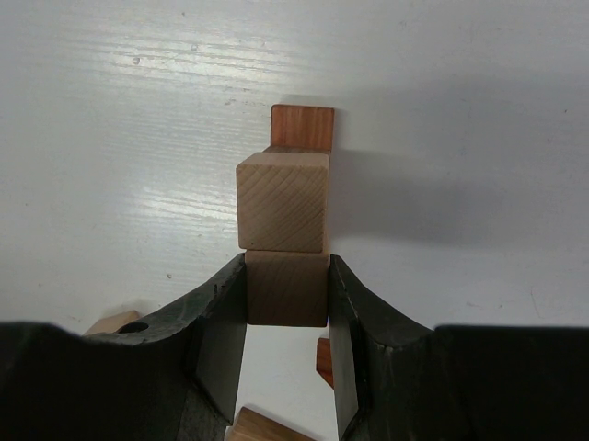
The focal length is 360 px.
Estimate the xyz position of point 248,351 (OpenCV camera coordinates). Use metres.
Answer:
(-0.035, 0.086, 0.233)

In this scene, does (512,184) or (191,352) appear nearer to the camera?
(191,352)

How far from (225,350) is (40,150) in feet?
0.576

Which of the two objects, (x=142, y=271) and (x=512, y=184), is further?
(x=142, y=271)

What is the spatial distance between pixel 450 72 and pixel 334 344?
0.452 ft

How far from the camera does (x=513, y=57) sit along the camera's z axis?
6.55 inches

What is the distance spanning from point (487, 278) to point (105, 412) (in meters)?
0.203

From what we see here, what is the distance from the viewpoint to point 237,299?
0.118m

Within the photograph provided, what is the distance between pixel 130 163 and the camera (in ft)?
0.650

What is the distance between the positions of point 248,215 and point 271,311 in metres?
0.038

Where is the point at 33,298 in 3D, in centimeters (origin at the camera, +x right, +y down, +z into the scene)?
(-17.5, 5.2, 23.3)

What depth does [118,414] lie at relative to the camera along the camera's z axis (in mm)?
50

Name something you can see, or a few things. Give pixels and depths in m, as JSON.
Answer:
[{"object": "tan block", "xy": [286, 289], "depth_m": 0.132}, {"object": "reddish block", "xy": [303, 125], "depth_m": 0.171}, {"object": "paler cube", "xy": [282, 203], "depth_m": 0.121}]

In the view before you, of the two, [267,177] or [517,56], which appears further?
[517,56]

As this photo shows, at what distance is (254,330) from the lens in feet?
0.745

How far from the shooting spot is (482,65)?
169 millimetres

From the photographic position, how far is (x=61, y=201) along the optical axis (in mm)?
209

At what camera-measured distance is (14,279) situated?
0.753ft
